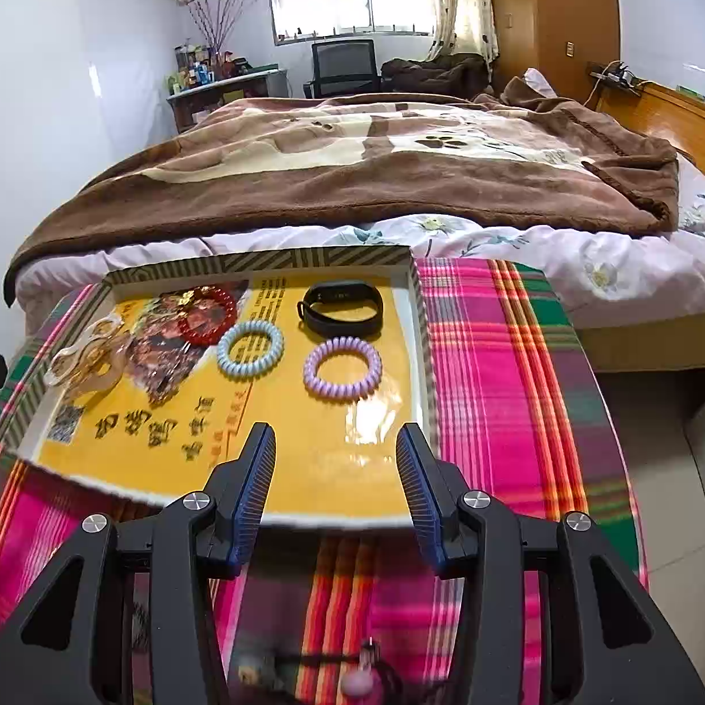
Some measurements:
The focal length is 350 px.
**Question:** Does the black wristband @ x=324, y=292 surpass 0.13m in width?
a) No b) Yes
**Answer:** a) No

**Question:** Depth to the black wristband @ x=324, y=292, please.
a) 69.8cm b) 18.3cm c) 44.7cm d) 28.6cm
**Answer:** d) 28.6cm

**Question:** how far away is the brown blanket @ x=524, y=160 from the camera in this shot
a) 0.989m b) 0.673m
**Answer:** b) 0.673m

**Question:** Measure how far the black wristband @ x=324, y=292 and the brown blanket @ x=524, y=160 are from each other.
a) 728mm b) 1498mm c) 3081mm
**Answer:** a) 728mm

